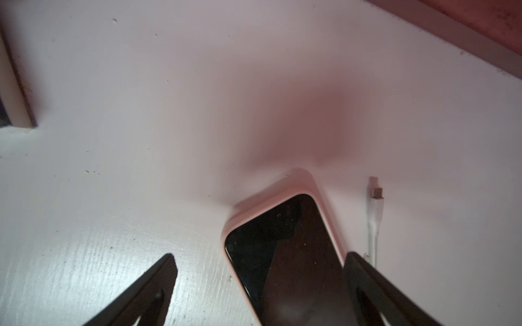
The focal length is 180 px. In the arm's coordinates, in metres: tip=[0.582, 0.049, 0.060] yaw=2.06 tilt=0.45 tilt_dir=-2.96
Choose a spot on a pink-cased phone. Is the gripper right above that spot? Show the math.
Pink-cased phone: at (285, 248)
Going straight down, the gripper lands at: (251, 234)
Offset right in the image: about 0.027 m
Offset up in the image: about -0.012 m
Image right, in the arm's axes = (cos(yaw), sin(yaw)) = (cos(2.06), sin(2.06)) = (-0.470, 0.883)
Image up, in the arm's axes = (-sin(yaw), cos(yaw)) = (-0.883, -0.470)
Move = offset right * image right + offset up * image up = 0.027 * (-0.470, 0.883) + (-0.012) * (-0.883, -0.470) = (-0.002, 0.029) m
New position = tip + move = (0.582, 0.049) + (-0.002, 0.029) = (0.580, 0.078) m
Length of the move = sqrt((-0.002)^2 + 0.029^2) = 0.029 m
Lined up (within 0.02 m)? 0.029 >= 0.02, so no
